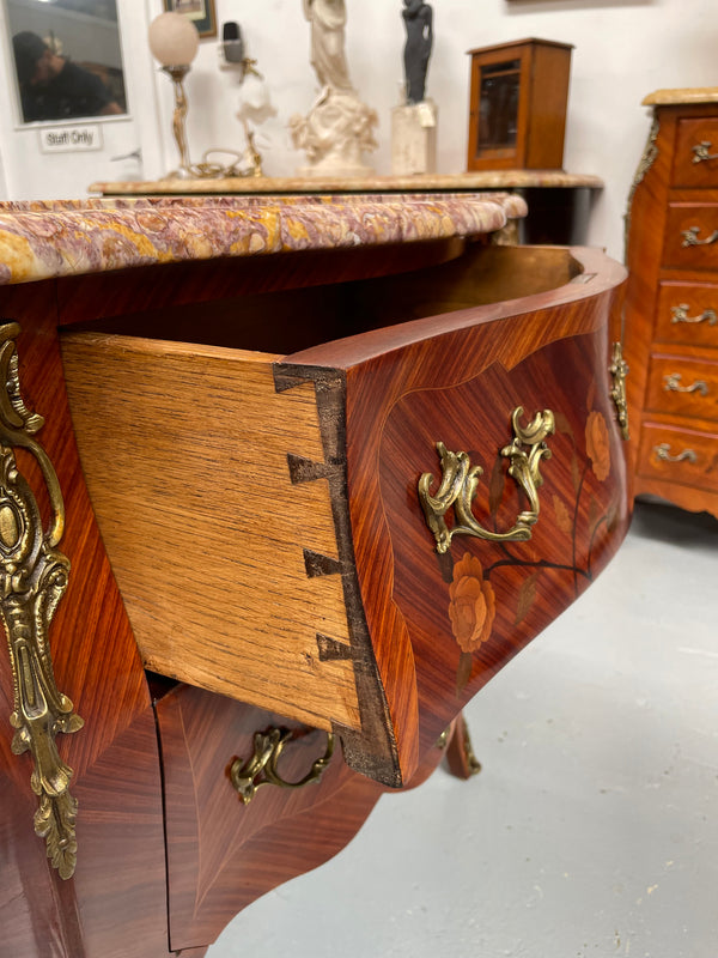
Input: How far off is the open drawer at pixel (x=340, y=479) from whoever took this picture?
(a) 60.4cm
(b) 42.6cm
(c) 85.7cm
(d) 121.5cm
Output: (c) 85.7cm
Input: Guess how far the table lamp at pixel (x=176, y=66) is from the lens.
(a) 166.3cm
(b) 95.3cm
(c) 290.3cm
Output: (c) 290.3cm
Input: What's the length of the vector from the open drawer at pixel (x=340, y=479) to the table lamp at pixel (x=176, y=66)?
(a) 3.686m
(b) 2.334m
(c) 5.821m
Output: (b) 2.334m
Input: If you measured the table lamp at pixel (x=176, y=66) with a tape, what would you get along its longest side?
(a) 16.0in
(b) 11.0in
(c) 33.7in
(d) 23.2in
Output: (a) 16.0in
